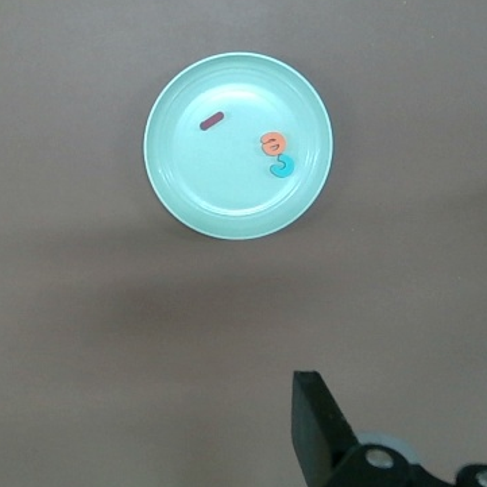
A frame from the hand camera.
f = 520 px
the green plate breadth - 19.9 centimetres
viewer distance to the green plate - 57.4 centimetres
